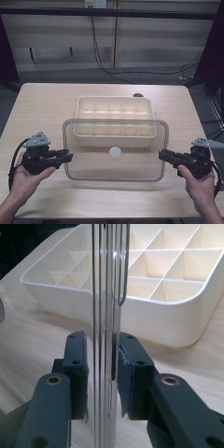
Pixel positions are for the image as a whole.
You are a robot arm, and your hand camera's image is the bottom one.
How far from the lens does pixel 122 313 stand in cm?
23.8

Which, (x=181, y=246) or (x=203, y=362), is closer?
(x=203, y=362)

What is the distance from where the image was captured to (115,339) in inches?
3.35

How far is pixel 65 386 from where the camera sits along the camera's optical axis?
65 millimetres

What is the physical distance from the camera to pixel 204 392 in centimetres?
20.5

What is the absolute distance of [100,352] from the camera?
0.279 feet

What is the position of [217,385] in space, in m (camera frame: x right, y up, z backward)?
(0.098, -0.046, -0.207)

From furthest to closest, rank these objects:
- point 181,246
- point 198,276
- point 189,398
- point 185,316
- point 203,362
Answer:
point 181,246 → point 198,276 → point 203,362 → point 185,316 → point 189,398

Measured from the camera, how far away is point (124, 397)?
0.08 m

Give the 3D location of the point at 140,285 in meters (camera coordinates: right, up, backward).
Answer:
(0.037, 0.068, -0.279)

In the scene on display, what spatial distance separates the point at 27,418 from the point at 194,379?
0.20 meters

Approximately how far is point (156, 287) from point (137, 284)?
1.58 inches

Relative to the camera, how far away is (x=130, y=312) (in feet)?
0.74

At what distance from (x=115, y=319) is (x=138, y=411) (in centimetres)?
3.7

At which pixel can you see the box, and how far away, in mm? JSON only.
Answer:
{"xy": [164, 294], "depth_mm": 267}

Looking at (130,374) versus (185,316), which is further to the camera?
(185,316)

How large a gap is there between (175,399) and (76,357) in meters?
0.04

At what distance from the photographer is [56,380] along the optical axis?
0.07 m
